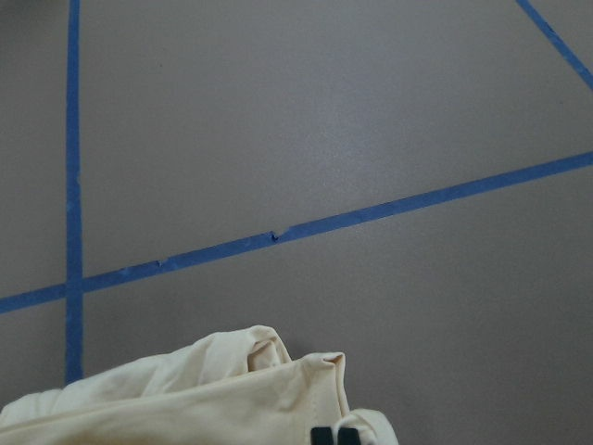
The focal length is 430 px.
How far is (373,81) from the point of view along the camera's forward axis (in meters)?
0.342

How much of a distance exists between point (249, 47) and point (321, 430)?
12.10 inches

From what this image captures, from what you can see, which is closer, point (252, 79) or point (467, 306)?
point (467, 306)

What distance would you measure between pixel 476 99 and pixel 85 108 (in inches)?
12.02

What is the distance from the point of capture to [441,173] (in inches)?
11.59

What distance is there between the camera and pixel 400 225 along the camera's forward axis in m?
0.276

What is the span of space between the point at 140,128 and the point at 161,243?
10.5 cm

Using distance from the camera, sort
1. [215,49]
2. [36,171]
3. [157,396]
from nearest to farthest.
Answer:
[157,396]
[36,171]
[215,49]

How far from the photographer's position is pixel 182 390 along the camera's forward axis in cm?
21.0

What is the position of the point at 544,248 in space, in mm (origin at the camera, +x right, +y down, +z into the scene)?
(152, 17, 263)

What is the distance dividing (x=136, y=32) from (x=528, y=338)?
38.9 cm

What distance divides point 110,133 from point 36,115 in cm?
6.8

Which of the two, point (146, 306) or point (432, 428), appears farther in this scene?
point (146, 306)

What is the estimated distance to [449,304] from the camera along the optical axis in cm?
24.9

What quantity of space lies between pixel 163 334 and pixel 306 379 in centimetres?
8.7

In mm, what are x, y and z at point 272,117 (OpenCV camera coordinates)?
(-19, -79, 327)

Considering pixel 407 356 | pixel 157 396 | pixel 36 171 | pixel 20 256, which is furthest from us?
pixel 36 171

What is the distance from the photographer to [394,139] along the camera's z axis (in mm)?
311

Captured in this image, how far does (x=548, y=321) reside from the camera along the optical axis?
241 mm

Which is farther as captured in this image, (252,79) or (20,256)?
(252,79)

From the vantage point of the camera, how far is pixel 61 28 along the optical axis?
39.3 centimetres

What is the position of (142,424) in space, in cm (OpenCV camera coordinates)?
(-7.3, 9.6, 20.2)

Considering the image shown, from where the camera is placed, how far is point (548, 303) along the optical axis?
24.6cm
